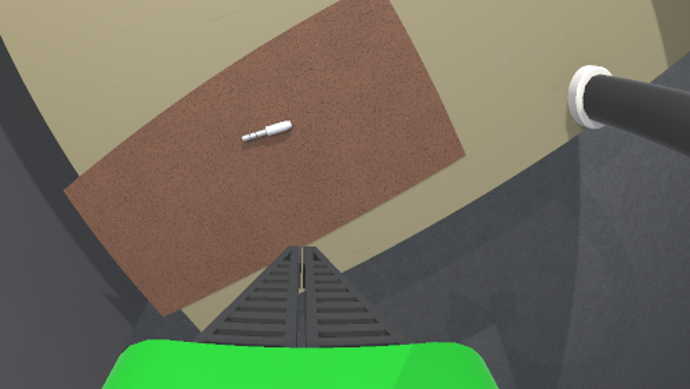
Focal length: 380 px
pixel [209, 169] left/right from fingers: left: 11 cm
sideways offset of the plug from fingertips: left: 4 cm
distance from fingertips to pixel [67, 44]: 43 cm
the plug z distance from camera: 42 cm
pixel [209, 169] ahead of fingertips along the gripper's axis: 28 cm
